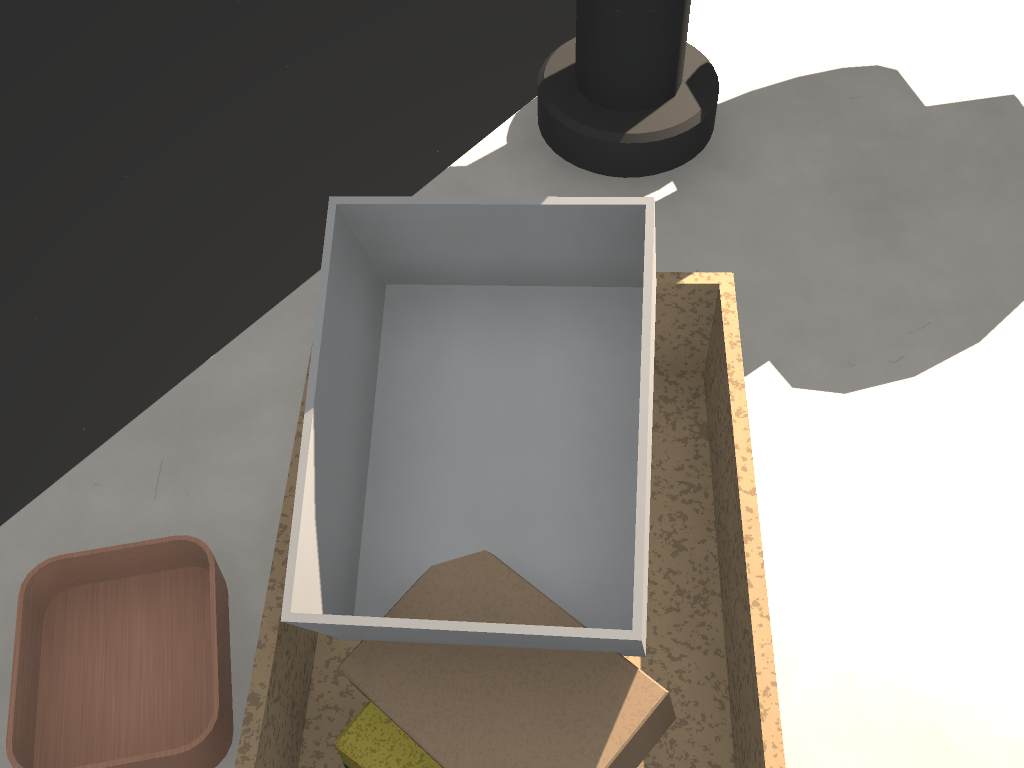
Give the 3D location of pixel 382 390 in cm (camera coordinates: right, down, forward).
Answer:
(-5.7, 0.3, 51.5)

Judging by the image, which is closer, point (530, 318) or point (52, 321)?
point (530, 318)

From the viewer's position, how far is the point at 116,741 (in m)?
0.51

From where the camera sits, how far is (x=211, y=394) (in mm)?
627

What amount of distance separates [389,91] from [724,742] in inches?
71.80

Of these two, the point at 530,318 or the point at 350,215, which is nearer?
the point at 350,215

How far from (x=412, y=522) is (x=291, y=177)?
1.62m

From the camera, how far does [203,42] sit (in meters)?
2.26

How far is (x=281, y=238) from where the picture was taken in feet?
6.34

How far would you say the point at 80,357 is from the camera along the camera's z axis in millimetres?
1787

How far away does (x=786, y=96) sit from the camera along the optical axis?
2.511 feet

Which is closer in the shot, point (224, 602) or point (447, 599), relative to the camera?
point (447, 599)

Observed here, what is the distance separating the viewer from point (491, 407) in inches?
19.96

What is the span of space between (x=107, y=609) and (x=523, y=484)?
210 mm

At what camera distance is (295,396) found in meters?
0.62

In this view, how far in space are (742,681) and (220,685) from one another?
8.66 inches

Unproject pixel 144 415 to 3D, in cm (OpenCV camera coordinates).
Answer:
(-19.5, 1.7, 61.9)
